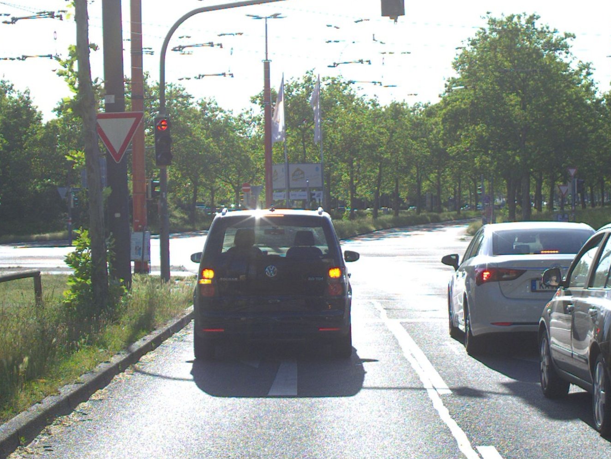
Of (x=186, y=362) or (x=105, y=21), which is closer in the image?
(x=186, y=362)

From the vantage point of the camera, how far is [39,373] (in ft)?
43.5

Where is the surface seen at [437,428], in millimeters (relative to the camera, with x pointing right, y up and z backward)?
(967, -1442, -11553)

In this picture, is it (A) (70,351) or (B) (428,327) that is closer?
(A) (70,351)

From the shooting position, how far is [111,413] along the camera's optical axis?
12454 millimetres

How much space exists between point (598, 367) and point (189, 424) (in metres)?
3.02

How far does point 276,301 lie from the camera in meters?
16.6

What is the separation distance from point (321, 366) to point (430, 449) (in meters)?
5.85

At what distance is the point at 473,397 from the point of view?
13.4 meters

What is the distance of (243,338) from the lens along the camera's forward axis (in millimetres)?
16690

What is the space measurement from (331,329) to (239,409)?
361 cm

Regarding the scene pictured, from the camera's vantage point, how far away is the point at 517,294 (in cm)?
1685

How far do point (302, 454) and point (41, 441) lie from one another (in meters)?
1.78

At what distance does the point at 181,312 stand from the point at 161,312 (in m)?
0.74

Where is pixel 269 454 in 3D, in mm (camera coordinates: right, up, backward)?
(-234, -1457, -10325)

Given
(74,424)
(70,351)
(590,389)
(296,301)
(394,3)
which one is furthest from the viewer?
(394,3)

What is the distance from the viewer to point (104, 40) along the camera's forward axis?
828 inches

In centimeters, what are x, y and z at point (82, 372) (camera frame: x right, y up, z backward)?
(-197, -125, -1394)

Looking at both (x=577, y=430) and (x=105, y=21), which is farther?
(x=105, y=21)

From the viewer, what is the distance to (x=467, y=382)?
14737 millimetres

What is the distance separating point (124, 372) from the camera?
1470 centimetres

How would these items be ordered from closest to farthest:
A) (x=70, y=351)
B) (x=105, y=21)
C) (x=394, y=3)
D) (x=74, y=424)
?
1. (x=74, y=424)
2. (x=70, y=351)
3. (x=105, y=21)
4. (x=394, y=3)

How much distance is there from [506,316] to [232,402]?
4.60 m
